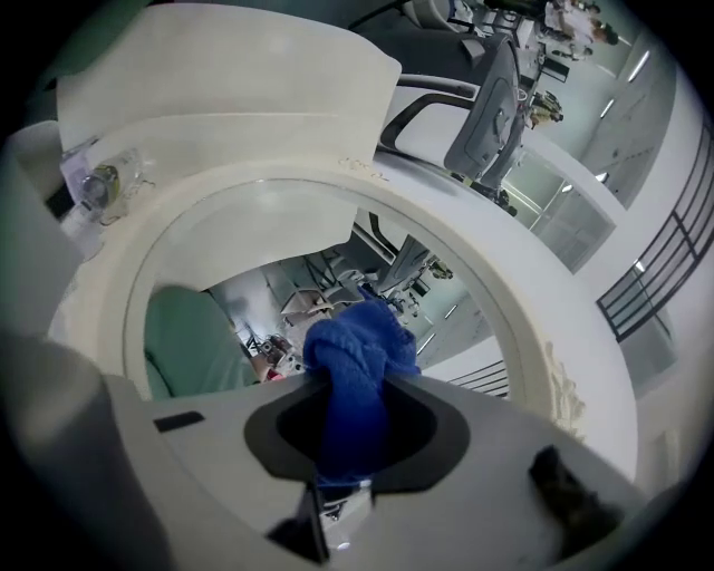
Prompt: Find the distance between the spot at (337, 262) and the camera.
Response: 61.2 inches, roughly.

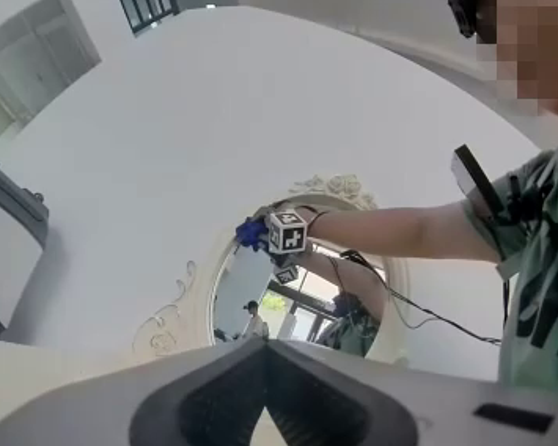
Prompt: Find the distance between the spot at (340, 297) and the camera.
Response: 24.4 inches, roughly.

